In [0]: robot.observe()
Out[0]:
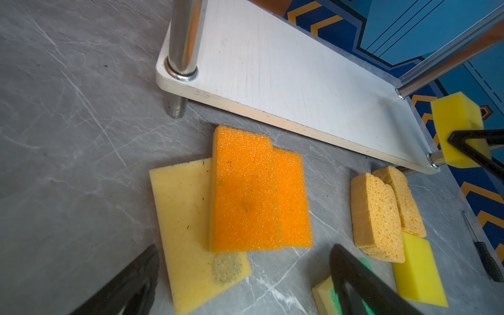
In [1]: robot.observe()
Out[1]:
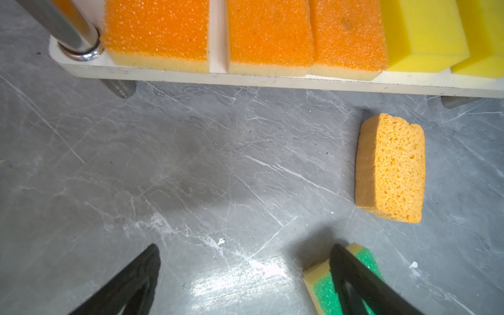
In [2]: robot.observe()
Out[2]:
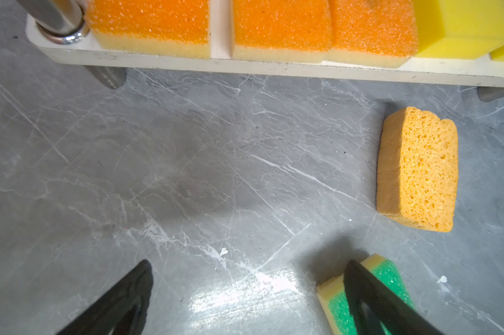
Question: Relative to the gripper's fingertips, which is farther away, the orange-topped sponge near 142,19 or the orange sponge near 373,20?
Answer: The orange sponge

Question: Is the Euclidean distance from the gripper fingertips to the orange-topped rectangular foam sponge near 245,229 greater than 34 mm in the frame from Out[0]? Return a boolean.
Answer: True

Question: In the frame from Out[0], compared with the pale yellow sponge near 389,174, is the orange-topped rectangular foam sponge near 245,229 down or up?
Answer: Down

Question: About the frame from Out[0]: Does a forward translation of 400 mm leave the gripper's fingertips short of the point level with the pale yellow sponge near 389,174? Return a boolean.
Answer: False

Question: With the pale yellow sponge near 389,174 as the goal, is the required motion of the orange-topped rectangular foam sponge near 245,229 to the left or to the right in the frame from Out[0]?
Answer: Right

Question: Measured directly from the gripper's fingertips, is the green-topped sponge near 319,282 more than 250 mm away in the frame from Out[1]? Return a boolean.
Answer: False

